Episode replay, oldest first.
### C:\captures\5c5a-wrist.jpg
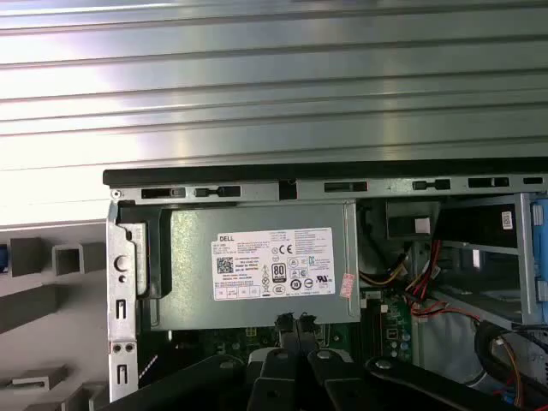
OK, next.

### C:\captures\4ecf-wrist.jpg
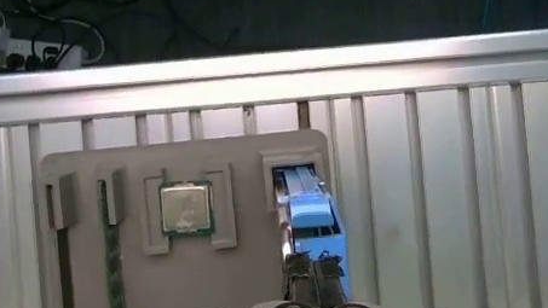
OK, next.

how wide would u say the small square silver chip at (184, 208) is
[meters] 0.034 m
